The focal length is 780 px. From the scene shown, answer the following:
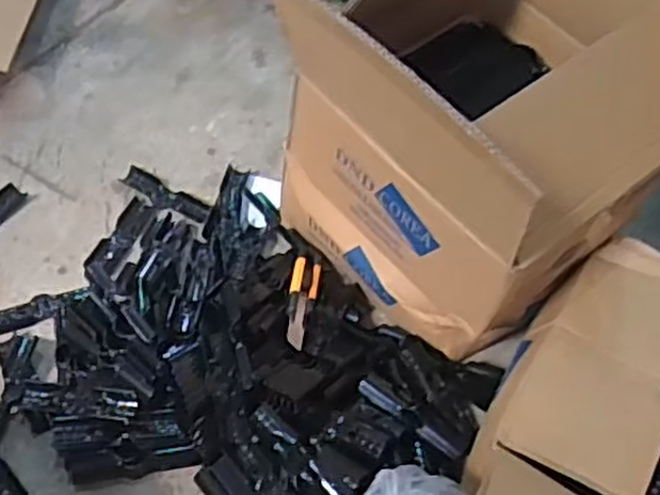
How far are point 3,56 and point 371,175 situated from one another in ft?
1.95

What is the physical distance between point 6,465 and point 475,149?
0.56 metres

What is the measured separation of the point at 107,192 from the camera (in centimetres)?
102.9

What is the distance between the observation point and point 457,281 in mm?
781

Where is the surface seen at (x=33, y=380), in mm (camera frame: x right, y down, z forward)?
(-333, 149, 842)

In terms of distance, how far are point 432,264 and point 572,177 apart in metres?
0.16

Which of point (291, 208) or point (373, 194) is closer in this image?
point (373, 194)

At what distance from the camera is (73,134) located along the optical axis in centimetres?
108.9

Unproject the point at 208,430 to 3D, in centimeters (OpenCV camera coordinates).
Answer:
(-12.8, 19.2, 79.4)

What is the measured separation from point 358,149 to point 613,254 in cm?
31.6

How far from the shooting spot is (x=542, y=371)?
0.78 meters

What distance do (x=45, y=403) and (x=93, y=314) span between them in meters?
0.11

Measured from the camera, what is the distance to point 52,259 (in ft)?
3.12

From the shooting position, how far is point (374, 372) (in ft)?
2.82

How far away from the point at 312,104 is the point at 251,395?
12.02 inches

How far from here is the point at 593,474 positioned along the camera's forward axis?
0.71 metres

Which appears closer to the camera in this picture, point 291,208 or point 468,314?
point 468,314

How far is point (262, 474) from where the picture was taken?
77.6 cm

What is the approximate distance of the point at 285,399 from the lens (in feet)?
2.60

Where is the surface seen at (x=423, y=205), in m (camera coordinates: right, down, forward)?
(0.085, -0.036, 0.748)
